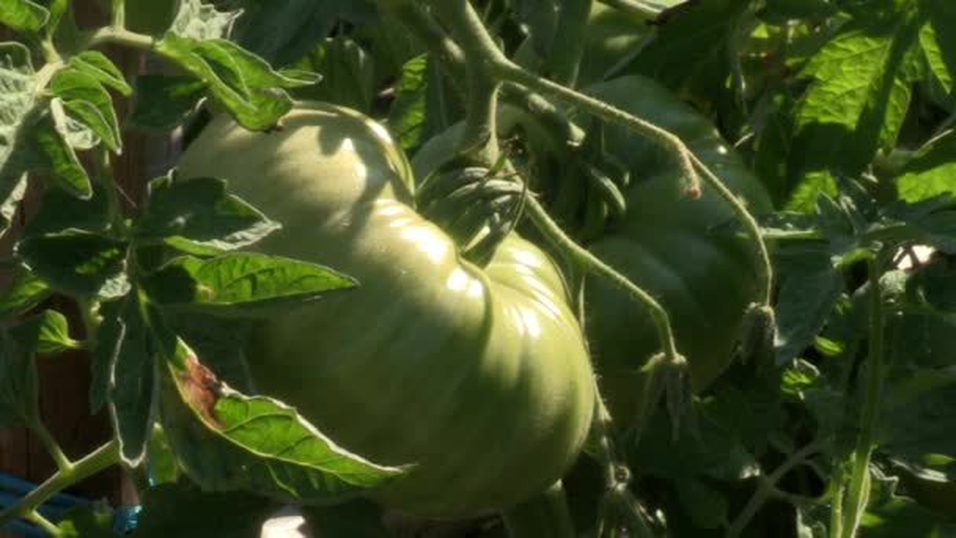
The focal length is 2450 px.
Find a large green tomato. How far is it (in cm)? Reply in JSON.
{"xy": [406, 321], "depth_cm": 52.6}
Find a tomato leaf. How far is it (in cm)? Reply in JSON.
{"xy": [255, 442], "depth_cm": 49.3}
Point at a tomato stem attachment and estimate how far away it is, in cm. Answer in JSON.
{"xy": [604, 272], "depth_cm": 57.6}
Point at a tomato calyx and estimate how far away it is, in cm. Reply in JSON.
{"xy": [474, 206], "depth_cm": 56.5}
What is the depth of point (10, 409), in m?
0.599
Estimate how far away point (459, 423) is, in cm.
53.4
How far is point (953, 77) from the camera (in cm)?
64.0
